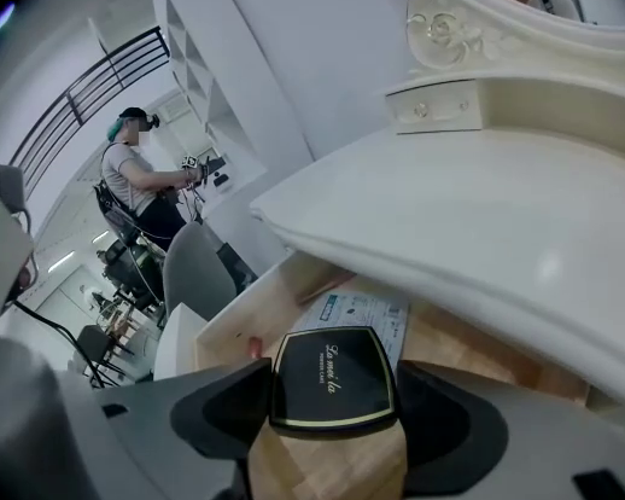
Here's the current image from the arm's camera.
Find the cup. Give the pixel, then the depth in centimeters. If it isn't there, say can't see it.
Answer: can't see it
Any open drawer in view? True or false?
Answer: True
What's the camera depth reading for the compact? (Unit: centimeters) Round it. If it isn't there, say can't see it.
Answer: ~9 centimetres
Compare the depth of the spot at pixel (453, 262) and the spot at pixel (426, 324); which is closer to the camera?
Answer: The spot at pixel (453, 262)
